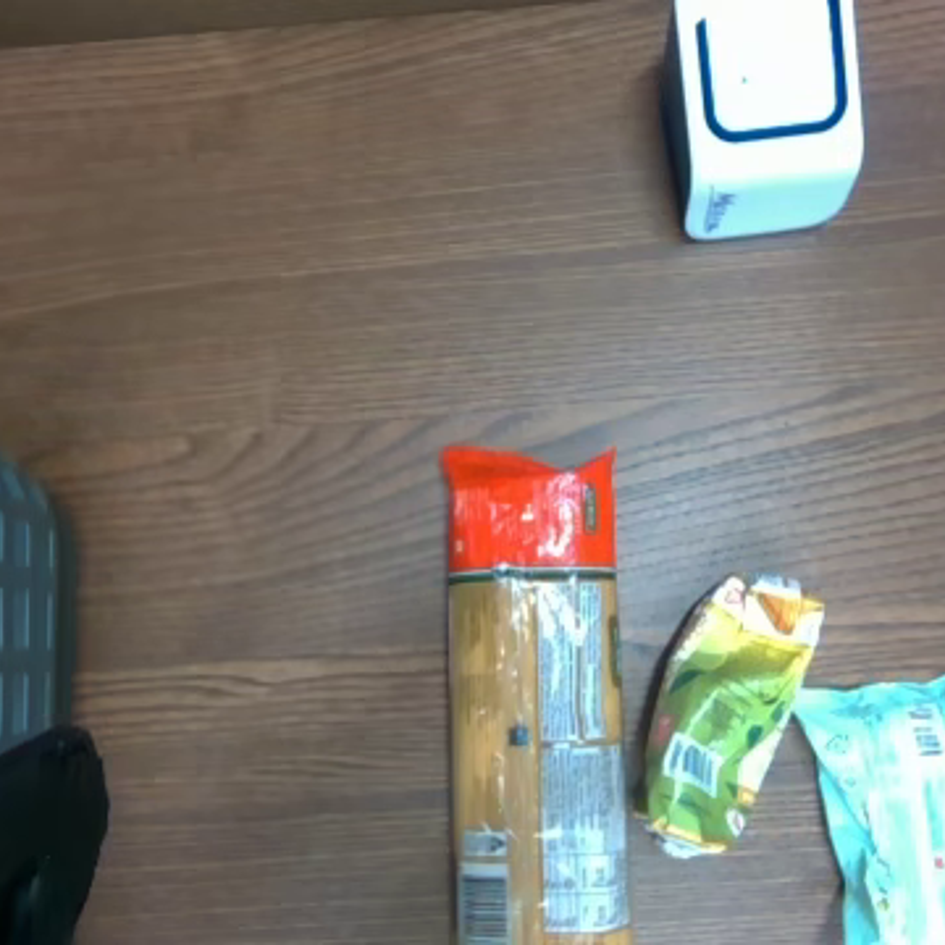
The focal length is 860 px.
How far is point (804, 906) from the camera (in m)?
0.417
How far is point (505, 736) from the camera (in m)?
0.404
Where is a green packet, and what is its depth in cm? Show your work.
Position in the image: (746, 641)
Endpoints: (664, 852), (771, 578)
Span in the image = √((771 − 664)² + (852 − 578)²) = 294 px
Physical span ≈ 13.6 cm
Distance from the camera = focal length × physical span ÷ span in the image = 860 × 13.6 ÷ 294 = 39.8 cm
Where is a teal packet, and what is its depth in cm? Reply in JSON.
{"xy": [880, 725], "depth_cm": 41.6}
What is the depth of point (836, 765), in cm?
41.7
